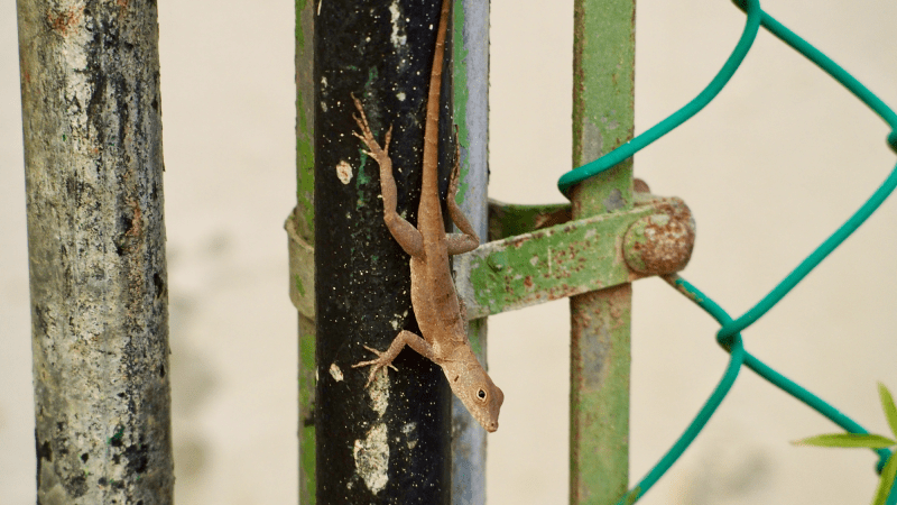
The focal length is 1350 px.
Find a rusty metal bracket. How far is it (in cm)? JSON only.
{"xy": [546, 254], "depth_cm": 39.1}
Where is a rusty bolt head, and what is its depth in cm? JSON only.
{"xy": [660, 240], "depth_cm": 39.4}
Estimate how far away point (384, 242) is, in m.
0.340
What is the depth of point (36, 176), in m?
0.359
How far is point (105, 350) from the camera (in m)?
0.363
